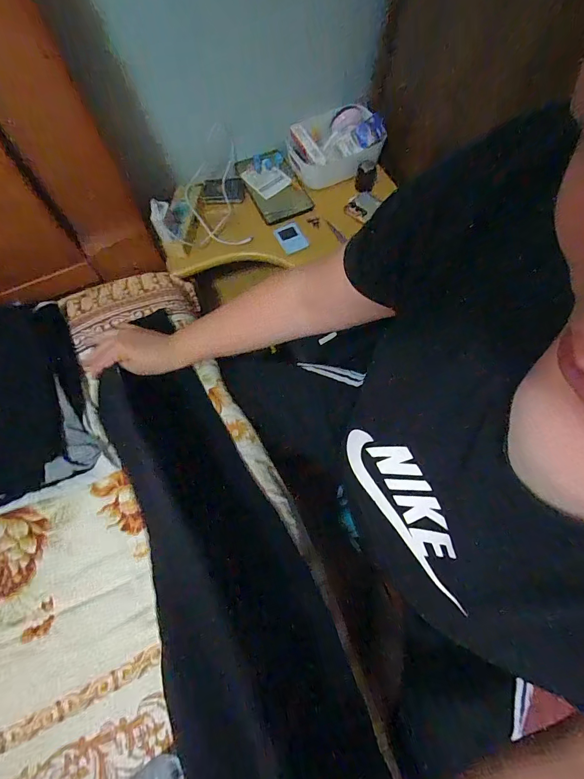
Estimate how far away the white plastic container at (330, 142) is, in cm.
81.7
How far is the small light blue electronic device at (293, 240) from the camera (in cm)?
78.1
